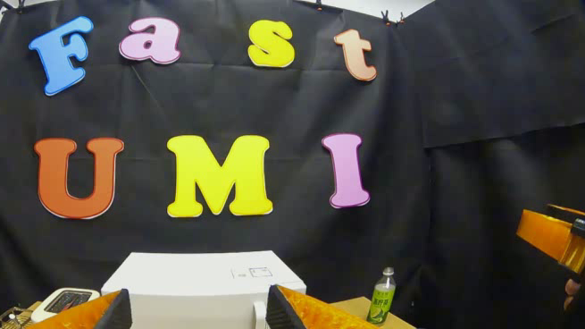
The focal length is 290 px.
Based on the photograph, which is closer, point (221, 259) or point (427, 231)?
point (221, 259)

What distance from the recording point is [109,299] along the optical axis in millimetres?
105

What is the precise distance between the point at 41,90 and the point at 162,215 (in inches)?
25.76

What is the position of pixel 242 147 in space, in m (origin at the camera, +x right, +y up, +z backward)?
(-0.161, 0.061, -0.914)

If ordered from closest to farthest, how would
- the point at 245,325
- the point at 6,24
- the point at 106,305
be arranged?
the point at 106,305 → the point at 245,325 → the point at 6,24

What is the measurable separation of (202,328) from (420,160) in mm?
1054

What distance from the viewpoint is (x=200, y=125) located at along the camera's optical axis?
0.879 meters

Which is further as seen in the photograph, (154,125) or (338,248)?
(338,248)

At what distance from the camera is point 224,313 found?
0.453m

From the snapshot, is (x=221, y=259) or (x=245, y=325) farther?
(x=221, y=259)

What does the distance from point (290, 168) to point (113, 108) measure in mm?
632

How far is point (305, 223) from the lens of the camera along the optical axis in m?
0.942

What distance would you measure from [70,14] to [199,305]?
121.0 centimetres

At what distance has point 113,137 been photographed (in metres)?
0.761

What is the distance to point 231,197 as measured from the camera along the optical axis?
881 mm

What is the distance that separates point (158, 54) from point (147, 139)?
1.187 ft

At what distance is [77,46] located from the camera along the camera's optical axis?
0.720 metres

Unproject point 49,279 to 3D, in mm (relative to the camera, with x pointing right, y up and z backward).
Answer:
(-740, -436, -594)

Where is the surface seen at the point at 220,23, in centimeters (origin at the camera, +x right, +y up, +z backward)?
(-23.9, 61.8, -95.4)

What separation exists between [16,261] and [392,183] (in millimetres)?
1394

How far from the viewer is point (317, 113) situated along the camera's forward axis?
1022mm

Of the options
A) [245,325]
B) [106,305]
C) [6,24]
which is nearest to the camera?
[106,305]

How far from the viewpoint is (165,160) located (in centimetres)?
82.2
